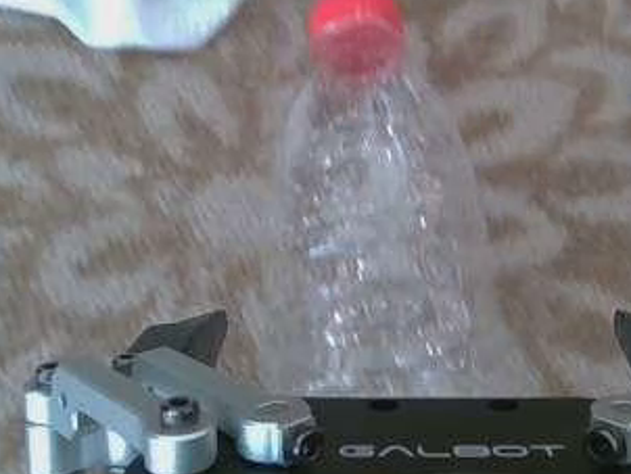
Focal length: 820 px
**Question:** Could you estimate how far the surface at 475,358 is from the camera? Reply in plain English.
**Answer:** Relative to the camera, the surface at 475,358 sits at a depth of 255 mm.

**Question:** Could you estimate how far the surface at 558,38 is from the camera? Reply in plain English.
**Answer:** The surface at 558,38 sits 326 mm from the camera.

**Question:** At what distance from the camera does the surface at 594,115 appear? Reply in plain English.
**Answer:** The z-distance from the camera to the surface at 594,115 is 307 mm.

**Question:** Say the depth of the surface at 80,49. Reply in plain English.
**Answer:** The camera depth at the surface at 80,49 is 291 mm.

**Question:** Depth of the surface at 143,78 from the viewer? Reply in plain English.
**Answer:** The surface at 143,78 appears at a camera distance of 289 mm.

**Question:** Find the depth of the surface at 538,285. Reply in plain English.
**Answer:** The distance between the lens and the surface at 538,285 is 269 mm.

